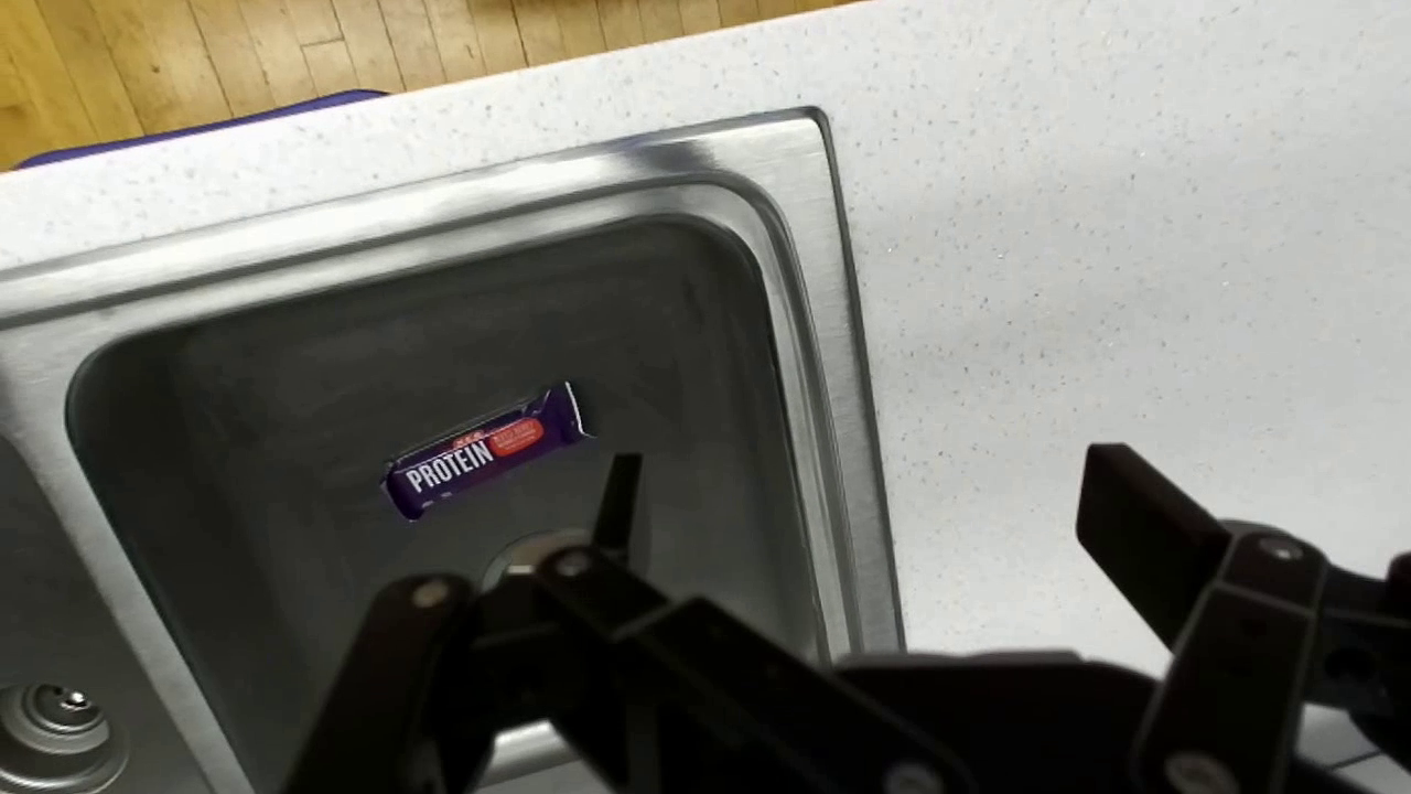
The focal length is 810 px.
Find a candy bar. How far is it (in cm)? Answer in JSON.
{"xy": [485, 452], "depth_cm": 56.4}
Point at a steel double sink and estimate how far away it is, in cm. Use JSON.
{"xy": [844, 440], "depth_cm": 47.7}
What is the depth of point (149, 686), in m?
0.454
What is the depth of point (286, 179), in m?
0.360
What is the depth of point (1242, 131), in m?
0.448
